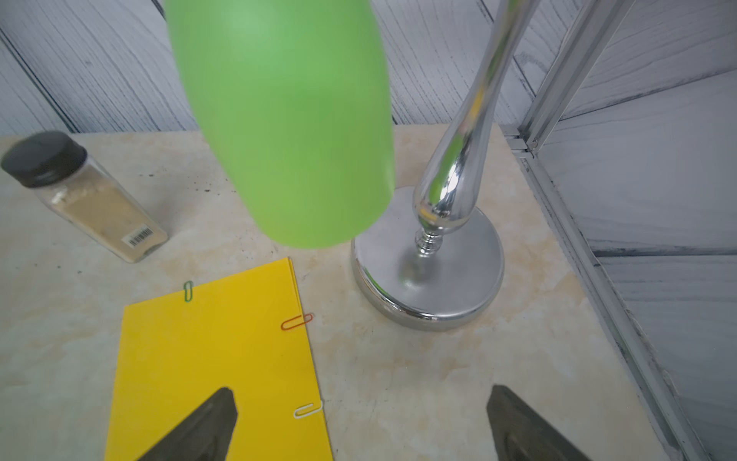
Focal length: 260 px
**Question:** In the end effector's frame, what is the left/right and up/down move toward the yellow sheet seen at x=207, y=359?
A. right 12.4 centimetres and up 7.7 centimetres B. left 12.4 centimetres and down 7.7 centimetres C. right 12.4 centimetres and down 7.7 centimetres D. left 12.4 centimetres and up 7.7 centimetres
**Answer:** B.

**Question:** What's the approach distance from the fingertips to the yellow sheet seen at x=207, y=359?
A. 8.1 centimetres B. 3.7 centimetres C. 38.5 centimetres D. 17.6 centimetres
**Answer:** A.

